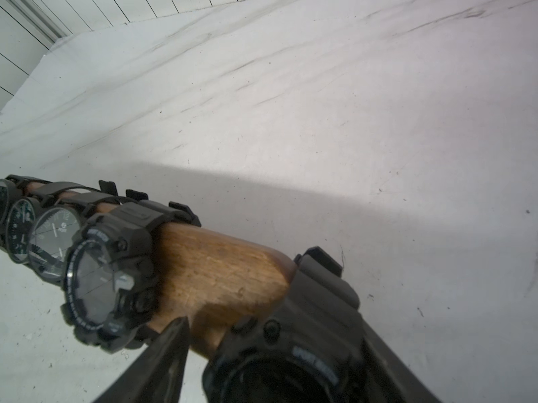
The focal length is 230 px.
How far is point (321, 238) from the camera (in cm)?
17.6
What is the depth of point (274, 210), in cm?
19.6
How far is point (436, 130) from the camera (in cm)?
18.1
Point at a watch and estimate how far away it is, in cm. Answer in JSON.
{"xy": [109, 286], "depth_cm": 9.4}
